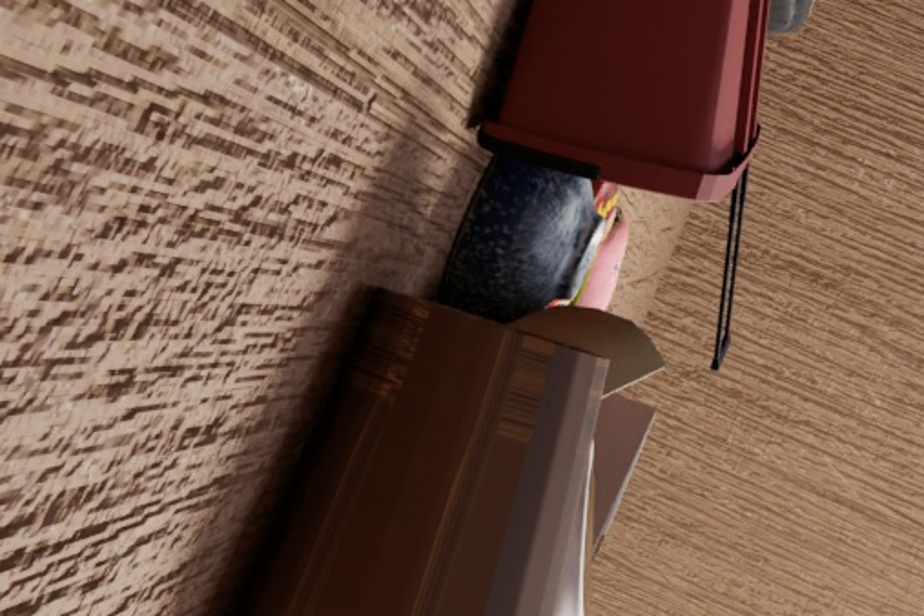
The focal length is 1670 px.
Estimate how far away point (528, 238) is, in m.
0.838
